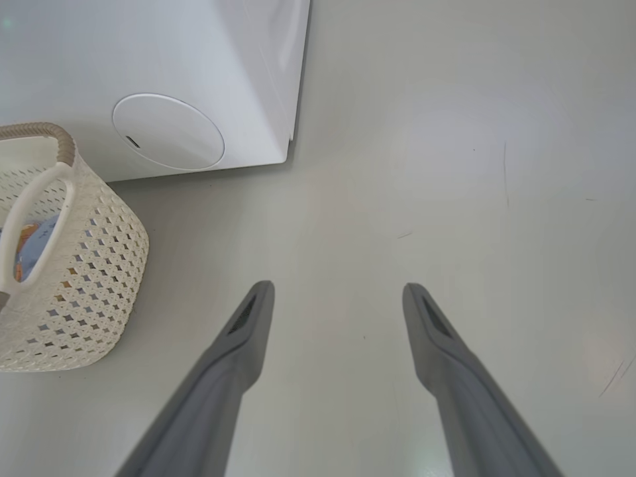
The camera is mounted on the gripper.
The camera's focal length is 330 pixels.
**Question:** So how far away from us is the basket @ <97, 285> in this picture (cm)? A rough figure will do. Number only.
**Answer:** 29

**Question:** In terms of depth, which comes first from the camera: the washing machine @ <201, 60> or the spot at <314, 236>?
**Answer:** washing machine @ <201, 60>

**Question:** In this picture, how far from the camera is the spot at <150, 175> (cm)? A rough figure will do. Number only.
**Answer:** 39

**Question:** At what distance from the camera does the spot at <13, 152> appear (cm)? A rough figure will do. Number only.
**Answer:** 33

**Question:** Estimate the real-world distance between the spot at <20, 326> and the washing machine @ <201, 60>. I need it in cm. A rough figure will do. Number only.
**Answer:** 23

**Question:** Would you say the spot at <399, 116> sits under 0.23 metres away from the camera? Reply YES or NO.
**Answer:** NO.

